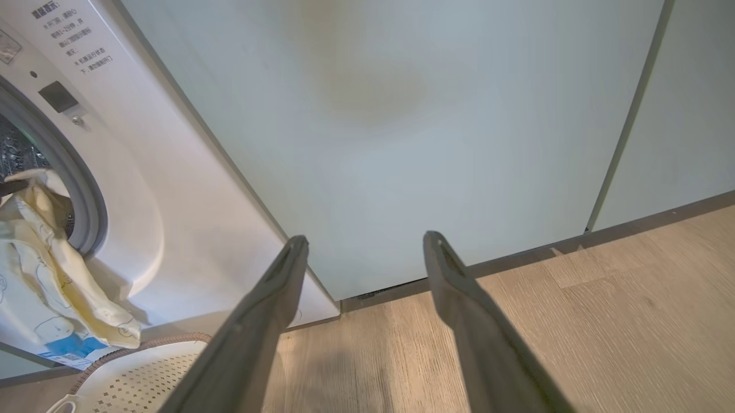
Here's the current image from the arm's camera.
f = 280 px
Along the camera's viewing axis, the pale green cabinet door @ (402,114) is 26cm out.
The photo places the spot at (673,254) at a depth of 45cm.
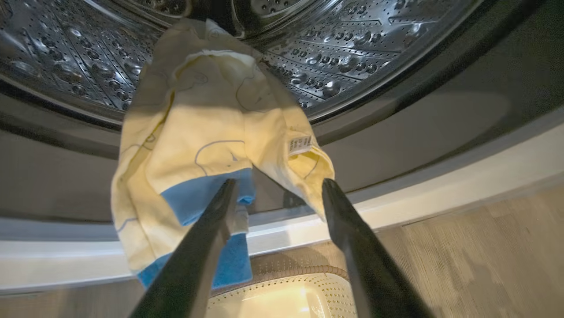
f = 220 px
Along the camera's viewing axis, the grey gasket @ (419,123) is 13cm out.
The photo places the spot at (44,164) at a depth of 13cm.
